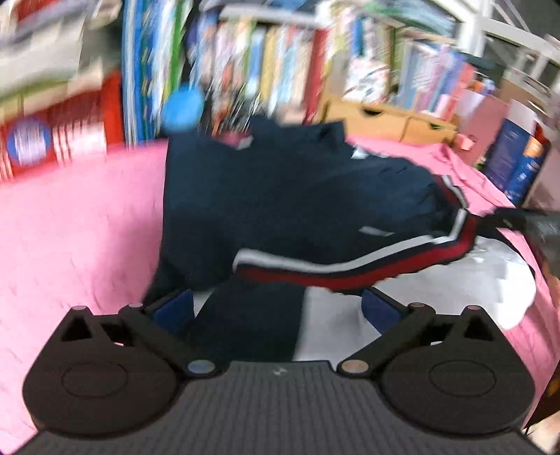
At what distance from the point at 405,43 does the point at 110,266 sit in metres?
0.706

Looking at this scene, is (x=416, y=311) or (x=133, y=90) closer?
(x=416, y=311)

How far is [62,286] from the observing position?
16.2 centimetres

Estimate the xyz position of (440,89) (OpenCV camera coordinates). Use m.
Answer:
(0.446, -0.381, 0.551)

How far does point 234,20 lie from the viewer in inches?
13.02

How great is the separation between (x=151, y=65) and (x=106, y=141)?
0.136 meters

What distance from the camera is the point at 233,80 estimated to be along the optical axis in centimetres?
40.7

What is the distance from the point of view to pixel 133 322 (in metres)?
0.075

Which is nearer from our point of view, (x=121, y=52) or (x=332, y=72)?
(x=121, y=52)

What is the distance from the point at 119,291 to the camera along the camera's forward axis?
0.176m

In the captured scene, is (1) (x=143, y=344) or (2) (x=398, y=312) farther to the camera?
(2) (x=398, y=312)

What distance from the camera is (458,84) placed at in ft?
1.802

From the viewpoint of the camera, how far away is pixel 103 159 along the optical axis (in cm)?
31.7

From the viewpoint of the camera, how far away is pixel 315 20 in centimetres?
36.1

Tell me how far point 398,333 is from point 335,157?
0.998ft

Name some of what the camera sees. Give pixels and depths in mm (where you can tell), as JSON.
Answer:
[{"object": "pink blanket", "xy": [77, 224], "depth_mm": 219}, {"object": "navy jacket", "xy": [280, 196]}]

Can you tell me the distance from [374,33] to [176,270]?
618 millimetres

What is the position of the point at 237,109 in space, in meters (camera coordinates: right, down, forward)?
(-0.076, -0.210, 0.436)
